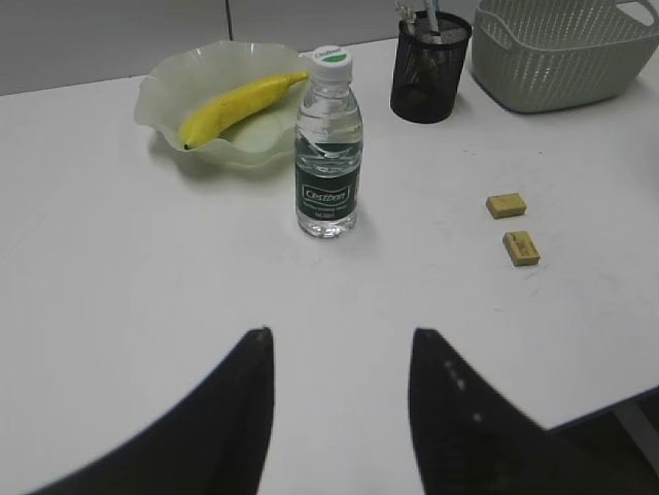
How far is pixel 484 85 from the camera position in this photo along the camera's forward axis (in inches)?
25.87

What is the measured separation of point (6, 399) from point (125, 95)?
0.396m

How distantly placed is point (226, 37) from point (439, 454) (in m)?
0.672

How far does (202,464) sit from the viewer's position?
67 millimetres

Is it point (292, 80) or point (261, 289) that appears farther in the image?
point (292, 80)

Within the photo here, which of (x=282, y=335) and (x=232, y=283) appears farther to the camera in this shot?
(x=232, y=283)

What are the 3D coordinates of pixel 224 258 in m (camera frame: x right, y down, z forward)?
(-0.094, 0.026, 0.455)

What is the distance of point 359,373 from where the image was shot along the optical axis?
379 millimetres

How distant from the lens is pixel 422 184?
52.9cm

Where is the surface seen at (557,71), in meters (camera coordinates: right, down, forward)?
(0.251, -0.173, 0.563)

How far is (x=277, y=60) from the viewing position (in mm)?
617

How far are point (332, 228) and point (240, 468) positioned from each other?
377 mm

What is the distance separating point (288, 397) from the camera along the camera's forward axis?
36.5 cm

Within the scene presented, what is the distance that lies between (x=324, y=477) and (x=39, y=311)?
262 millimetres

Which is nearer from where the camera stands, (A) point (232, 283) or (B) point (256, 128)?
(A) point (232, 283)

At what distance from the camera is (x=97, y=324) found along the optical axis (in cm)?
40.4

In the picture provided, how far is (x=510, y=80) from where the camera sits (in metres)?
0.596

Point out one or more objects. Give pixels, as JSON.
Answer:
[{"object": "water bottle", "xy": [327, 143]}]
